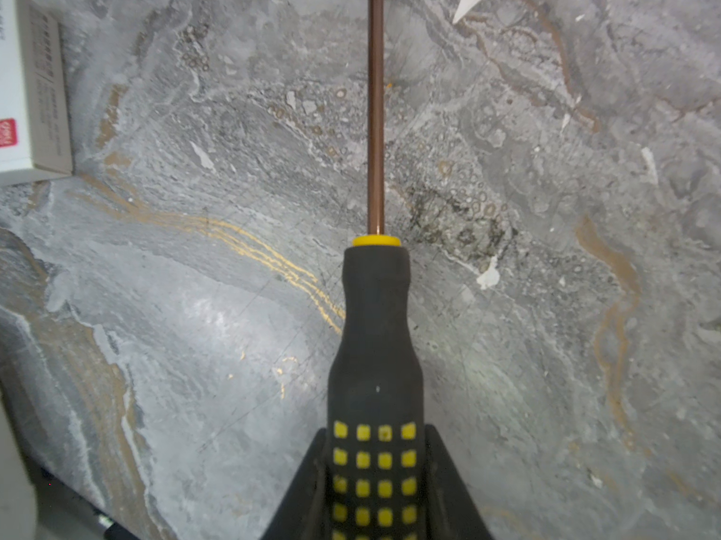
Prompt: I want to know how far the spot at 107,249 is from the camera. Answer in mm.
Response: Roughly 122 millimetres

Prompt: Depth of the grey table near 628,281 from the viewer (mm)?
Response: Roughly 105 millimetres

Prompt: Find out if the spot at 47,146 is farther than 70 millimetres from the camera
Response: Yes

Prompt: how far away is the spot at 312,289 from the camera in this shot
Answer in mm.
Response: Roughly 115 millimetres

Prompt: Using depth, how far is the grey table near 628,281 from the spot at 107,249 (mm)?
Response: Roughly 187 millimetres

Prompt: Can you estimate how far the spot at 207,136 is from the spot at 324,49 (mm)?
Response: Roughly 52 millimetres

Prompt: How far from the spot at 312,289 is the spot at 309,263 (mm)?
Response: Roughly 9 millimetres

